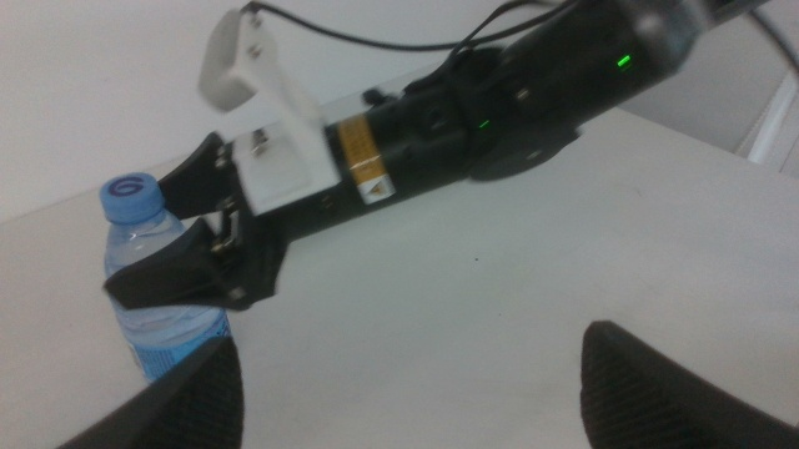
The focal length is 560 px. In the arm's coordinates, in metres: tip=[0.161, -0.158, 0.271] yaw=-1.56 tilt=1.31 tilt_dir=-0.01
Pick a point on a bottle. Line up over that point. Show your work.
Bottle: at (172, 329)
Spot straight below the gripper: below the image
Gap right in the image ≈ -0.140 m
Gap up in the image ≈ 0.174 m
Image right, in the arm's axes = (cos(yaw), sin(yaw)) = (cos(-1.56), sin(-1.56)) = (0.011, -1.000)
Image up, in the arm's axes = (-sin(yaw), cos(yaw)) = (1.000, 0.011)
Move = gap right × image right + gap up × image up = -0.140 × (0.011, -1.000) + 0.174 × (1.000, 0.011) = (0.172, 0.142) m
Target = tip + move = (0.161, -0.158) + (0.172, 0.142) = (0.333, -0.016) m
Distance to move = √(0.172² + 0.142²) = 0.223 m
Lined up already (within 0.02 m)? 0.223 ≥ 0.02, so no
